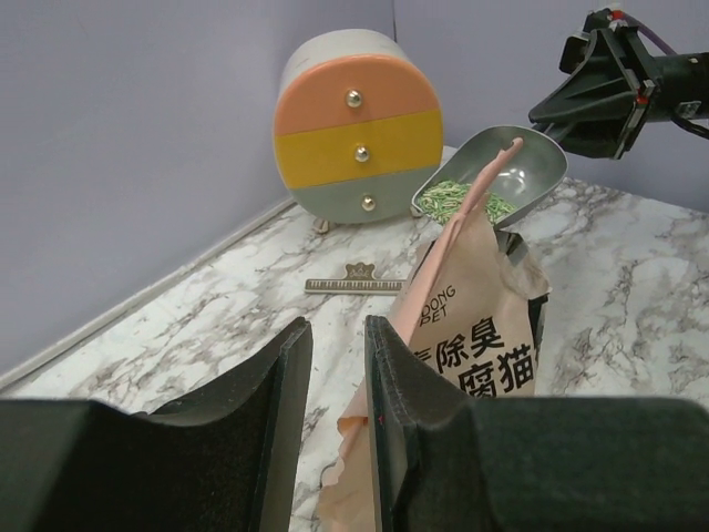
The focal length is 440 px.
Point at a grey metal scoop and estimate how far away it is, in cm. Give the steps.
Location: (535, 172)
Edges: (458, 149), (525, 215)
Size in pixels = √((525 - 458)² + (215 - 149)²) = 94 px
Physical size ≈ 7.8 cm
Distance = focal length · physical size / size in pixels = 440 · 7.8 / 94 = 36.5 cm
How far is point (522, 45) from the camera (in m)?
0.690
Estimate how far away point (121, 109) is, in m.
0.539
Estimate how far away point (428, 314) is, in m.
0.232
